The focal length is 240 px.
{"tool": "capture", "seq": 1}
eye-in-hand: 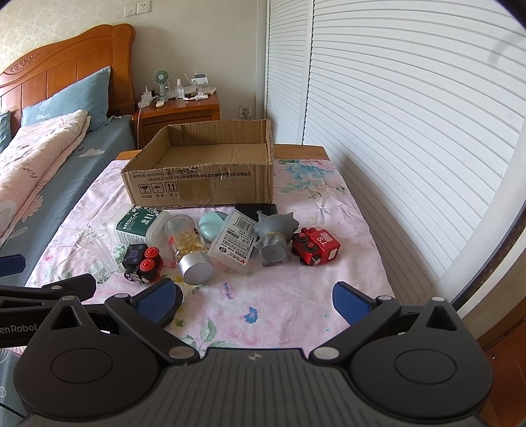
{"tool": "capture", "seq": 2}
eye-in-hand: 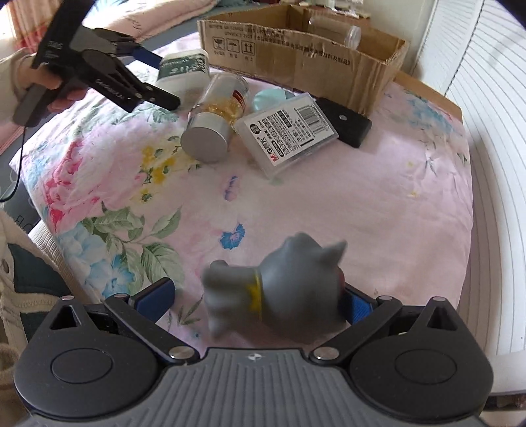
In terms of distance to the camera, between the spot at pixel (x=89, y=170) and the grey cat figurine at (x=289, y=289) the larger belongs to the spot at pixel (x=89, y=170).
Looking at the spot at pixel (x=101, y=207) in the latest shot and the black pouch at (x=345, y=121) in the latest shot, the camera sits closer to the spot at pixel (x=101, y=207) in the latest shot.
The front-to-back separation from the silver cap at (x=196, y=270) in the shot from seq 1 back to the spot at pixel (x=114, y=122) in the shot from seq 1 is 815 millimeters.
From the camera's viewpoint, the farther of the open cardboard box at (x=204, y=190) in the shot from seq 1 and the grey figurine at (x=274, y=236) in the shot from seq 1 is the open cardboard box.
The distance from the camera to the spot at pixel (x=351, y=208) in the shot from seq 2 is 182 millimeters.
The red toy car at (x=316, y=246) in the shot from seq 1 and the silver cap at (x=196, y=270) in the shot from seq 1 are 149 millimeters apart.
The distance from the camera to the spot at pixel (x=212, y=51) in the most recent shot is 273 millimeters.
